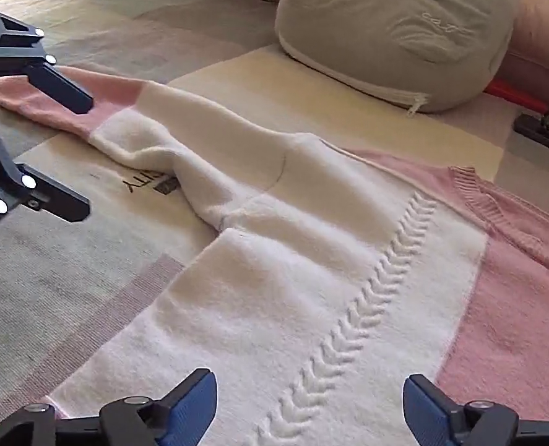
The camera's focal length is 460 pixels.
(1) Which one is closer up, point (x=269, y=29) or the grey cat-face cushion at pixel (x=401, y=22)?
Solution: The grey cat-face cushion at pixel (x=401, y=22) is nearer.
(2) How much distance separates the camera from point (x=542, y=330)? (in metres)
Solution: The depth is 0.270 metres.
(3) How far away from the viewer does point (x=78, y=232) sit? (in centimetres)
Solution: 29.5 centimetres from the camera.
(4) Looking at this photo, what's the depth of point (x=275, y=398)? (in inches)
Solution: Roughly 8.4 inches from the viewpoint.
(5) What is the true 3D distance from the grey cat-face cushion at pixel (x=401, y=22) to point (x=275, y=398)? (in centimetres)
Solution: The distance is about 48.4 centimetres.
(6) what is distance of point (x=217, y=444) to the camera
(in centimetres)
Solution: Approximately 19.0 centimetres.
